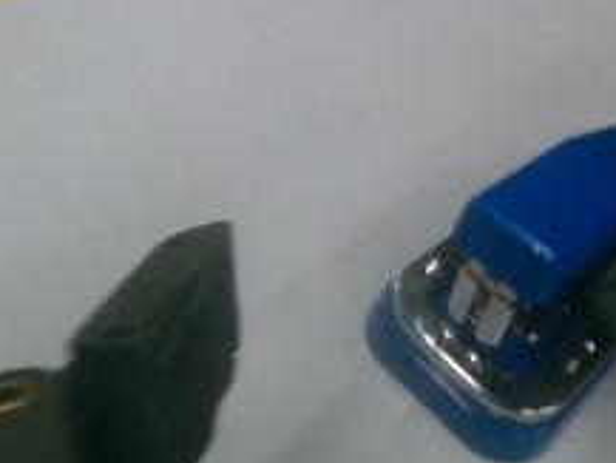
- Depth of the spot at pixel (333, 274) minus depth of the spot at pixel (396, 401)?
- 26 mm
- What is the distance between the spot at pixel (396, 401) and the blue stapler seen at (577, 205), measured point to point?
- 68 mm
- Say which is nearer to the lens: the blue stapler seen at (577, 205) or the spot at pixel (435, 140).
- The blue stapler seen at (577, 205)
